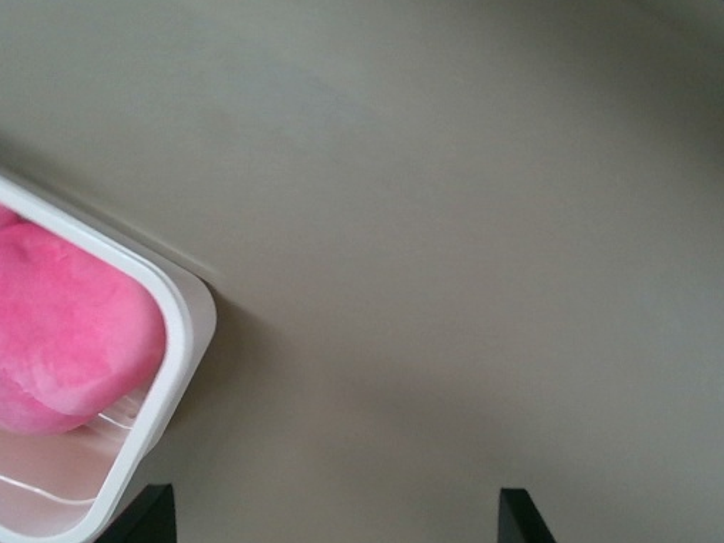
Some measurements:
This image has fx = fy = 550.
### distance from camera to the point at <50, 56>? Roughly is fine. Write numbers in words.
fifty-two centimetres

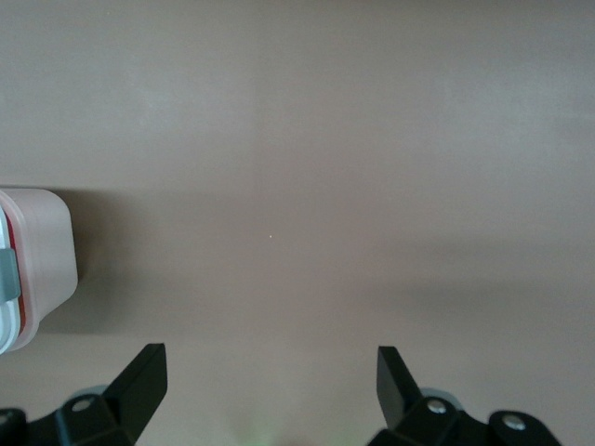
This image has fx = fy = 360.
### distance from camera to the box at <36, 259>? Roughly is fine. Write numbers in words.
forty-eight centimetres

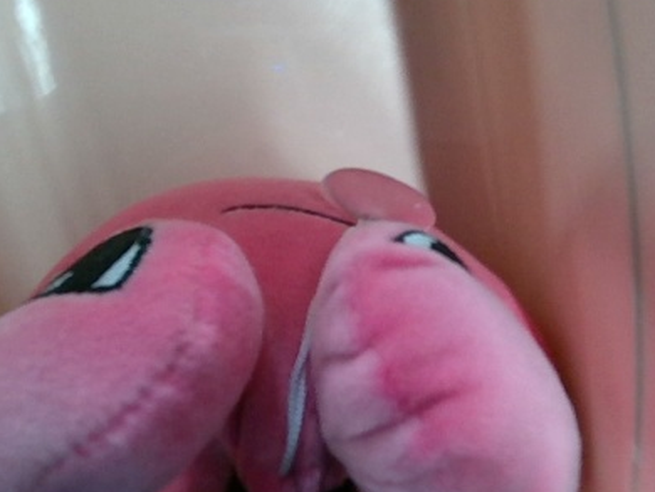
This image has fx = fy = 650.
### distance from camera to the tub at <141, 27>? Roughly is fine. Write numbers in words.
twenty-two centimetres

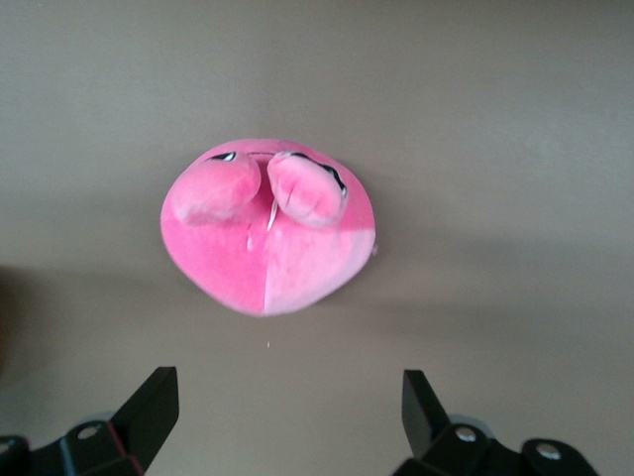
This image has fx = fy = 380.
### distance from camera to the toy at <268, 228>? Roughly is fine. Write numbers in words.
twenty-six centimetres

